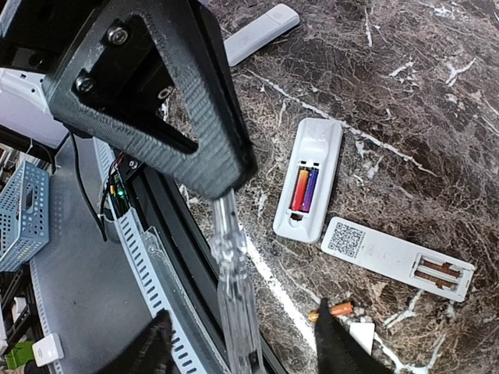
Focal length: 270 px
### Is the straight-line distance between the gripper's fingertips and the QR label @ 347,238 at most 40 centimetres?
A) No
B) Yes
B

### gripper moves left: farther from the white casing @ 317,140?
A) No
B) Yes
B

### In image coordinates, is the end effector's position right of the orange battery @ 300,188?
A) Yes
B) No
B

